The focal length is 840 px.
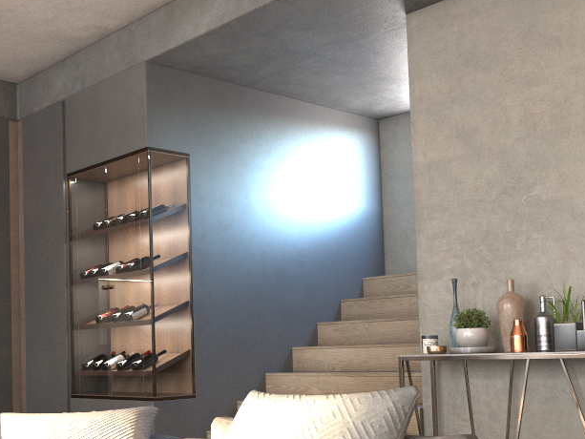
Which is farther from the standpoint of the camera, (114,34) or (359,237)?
(359,237)

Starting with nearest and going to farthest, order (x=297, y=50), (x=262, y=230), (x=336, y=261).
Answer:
(x=297, y=50), (x=262, y=230), (x=336, y=261)

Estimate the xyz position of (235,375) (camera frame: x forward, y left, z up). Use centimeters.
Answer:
(570, 39, -107)

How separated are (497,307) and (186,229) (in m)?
2.21

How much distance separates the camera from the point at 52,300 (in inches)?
240

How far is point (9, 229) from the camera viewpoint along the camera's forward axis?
6.46 metres

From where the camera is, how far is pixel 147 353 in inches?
208

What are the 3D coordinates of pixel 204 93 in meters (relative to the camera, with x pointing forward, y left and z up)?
(5.85, 0.61, 0.86)

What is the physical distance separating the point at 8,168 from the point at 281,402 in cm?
517

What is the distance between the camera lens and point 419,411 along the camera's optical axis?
4.66 metres

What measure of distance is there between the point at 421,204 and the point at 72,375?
9.20 ft

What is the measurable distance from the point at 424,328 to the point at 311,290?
1.75 m

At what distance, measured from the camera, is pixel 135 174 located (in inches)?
217

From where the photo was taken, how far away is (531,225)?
4344 millimetres

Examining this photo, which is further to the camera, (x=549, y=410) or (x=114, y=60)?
(x=114, y=60)

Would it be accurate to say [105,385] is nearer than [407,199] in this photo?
Yes

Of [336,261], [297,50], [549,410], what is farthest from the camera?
[336,261]

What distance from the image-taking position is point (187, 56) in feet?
18.0

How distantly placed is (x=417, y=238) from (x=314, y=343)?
1.80 m

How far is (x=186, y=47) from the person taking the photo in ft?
17.4

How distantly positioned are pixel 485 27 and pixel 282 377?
2.62m

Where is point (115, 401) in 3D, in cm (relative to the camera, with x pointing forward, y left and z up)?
(547, 117, -121)

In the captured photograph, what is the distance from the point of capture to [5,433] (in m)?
2.46
